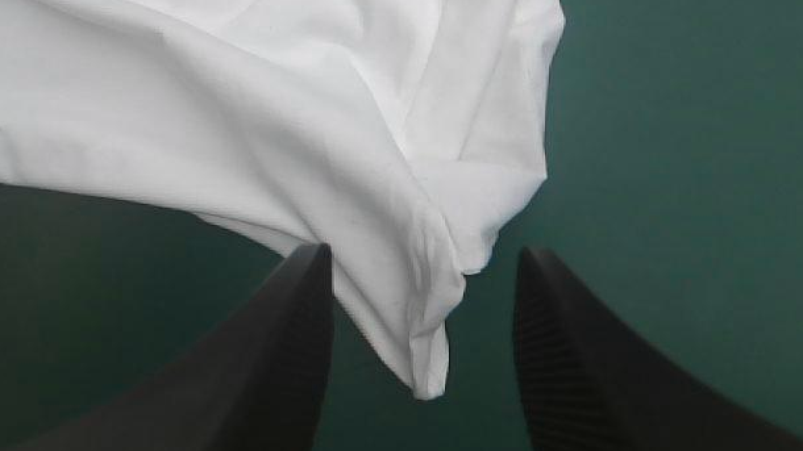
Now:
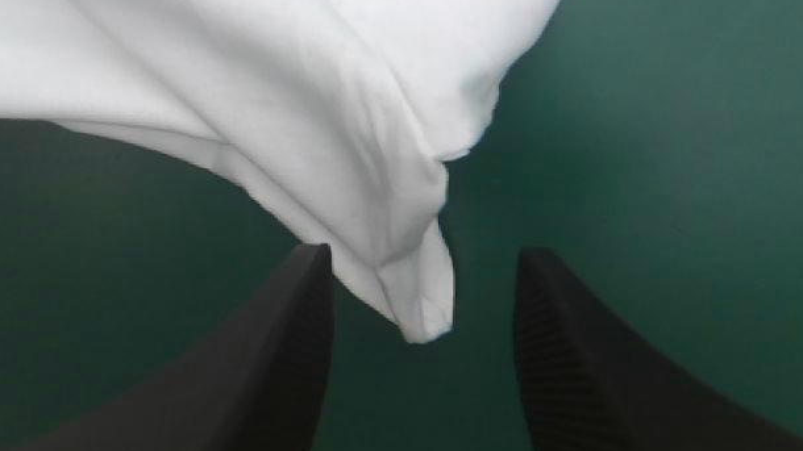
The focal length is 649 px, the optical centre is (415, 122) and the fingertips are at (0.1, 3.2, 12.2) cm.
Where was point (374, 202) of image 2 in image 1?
[413, 296]
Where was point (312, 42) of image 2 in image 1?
[398, 191]
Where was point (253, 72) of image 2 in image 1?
[352, 203]
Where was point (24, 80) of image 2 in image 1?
[187, 183]
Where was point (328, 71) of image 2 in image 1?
[405, 210]
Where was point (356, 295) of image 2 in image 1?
[384, 362]
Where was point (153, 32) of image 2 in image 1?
[293, 168]
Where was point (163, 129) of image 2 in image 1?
[276, 229]
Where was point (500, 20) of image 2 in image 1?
[506, 192]
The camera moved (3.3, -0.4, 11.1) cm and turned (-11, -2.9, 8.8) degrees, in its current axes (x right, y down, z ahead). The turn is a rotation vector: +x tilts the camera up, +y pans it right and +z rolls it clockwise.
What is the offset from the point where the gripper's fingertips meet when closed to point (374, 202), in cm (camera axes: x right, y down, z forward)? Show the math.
Same point in image 1: (413, 296)
Lens distortion: small
Without the rotation = (413, 296) rotated by (11, 2.9, -8.8) degrees = (462, 164)
Disparity in x = 462 - 374 = 88 px
Pixels from centre = 462 - 415 = 47 px
Depth = (focal length * move right - pixels from centre * move ahead) / disparity = (649 * 3.3 - 47 * 11.1) / 88 = (2141.7 - 521.7) / 88 = 1620 / 88 = 18.4 cm
Right of the camera = (x - centre x) * depth / focal length = (374 - 415) * 18.4 / 649 = -1.2 cm
Down from the camera = (y - centre y) * depth / focal length = (202 - 122) * 18.4 / 649 = 2.3 cm
From the fingertips = (right, down, depth) - fingertips = (-1.2, 2.3, 18.4) - (0.1, 3.2, 12.2) = (-1.3, -0.9, 6.2) cm
Is that point where the fingertips would close? no
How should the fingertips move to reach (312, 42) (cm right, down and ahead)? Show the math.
Same point in image 1: (398, 191)
Lens distortion: small
Without the rotation = (398, 191) rotated by (11, 2.9, -8.8) degrees = (432, 66)
Disparity in x = 432 - 312 = 120 px
Pixels from centre = 432 - 415 = 17 px
Depth = (focal length * move right - pixels from centre * move ahead) / disparity = (649 * 3.3 - 17 * 11.1) / 120 = (2141.7 - 188.7) / 120 = 1953 / 120 = 16.3 cm
Right of the camera = (x - centre x) * depth / focal length = (312 - 415) * 16.3 / 649 = -2.6 cm
Down from the camera = (y - centre y) * depth / focal length = (42 - 122) * 16.3 / 649 = -2.0 cm
From the fingertips = (right, down, depth) - fingertips = (-2.6, -2.0, 16.3) - (0.1, 3.2, 12.2) = (-2.7, -5.2, 4.1) cm
Is that point where the fingertips would close? no
